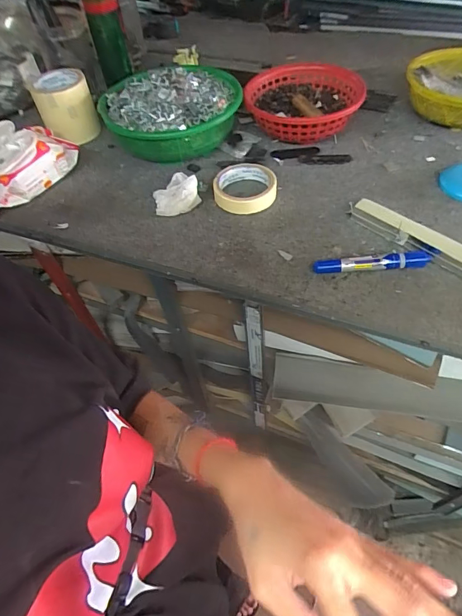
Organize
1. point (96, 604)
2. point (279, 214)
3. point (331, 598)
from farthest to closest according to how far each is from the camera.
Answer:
1. point (279, 214)
2. point (96, 604)
3. point (331, 598)

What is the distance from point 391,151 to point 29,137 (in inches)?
21.91

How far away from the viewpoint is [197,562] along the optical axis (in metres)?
0.461

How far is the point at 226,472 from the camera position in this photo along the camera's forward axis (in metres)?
0.289

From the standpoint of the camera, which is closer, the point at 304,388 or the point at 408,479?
the point at 304,388

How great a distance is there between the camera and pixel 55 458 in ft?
0.788

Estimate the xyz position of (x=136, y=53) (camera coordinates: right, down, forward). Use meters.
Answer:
(-0.197, -0.530, 0.848)

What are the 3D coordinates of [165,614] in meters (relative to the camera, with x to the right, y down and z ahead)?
(-0.067, 0.316, 0.421)

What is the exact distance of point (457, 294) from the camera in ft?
1.545

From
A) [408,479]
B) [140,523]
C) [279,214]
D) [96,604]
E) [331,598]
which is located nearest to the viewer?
[331,598]

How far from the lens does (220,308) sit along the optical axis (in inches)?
26.78

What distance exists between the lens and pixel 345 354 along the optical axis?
605 mm

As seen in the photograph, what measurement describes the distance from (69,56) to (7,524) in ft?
2.587

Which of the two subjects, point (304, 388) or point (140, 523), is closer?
point (140, 523)

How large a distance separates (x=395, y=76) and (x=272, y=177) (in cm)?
40.4

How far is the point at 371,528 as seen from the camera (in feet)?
3.527

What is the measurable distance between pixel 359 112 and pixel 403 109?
0.079 meters

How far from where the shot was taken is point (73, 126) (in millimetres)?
662

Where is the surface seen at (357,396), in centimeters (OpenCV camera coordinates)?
(19.5, 13.6, 62.9)

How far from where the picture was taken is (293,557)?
229mm

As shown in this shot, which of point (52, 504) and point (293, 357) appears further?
point (293, 357)

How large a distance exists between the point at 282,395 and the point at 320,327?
0.427 feet

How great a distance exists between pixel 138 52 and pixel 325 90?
1.361ft
